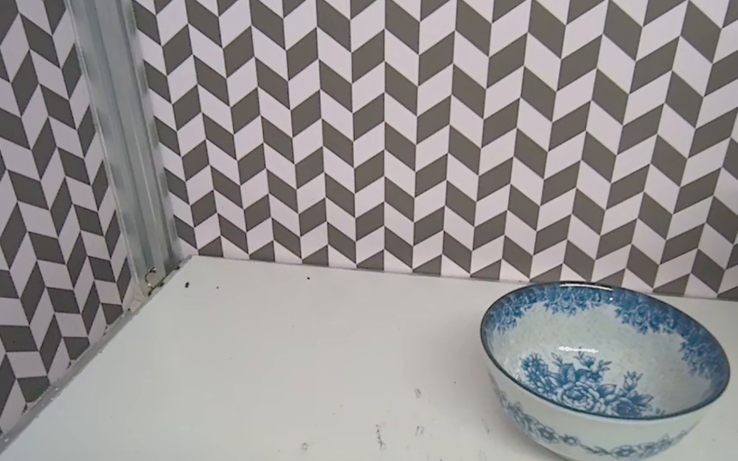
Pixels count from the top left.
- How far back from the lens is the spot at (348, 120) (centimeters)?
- 49.5 centimeters
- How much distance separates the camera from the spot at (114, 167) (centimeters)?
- 51.9 centimeters
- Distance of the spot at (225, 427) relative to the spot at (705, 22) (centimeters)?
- 41.3 centimeters
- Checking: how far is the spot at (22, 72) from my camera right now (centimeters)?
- 41.4 centimeters
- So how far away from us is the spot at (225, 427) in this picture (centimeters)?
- 32.5 centimeters
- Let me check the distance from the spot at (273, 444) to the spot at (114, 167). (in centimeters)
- 31.6 centimeters
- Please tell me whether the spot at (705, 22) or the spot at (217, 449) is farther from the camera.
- the spot at (705, 22)
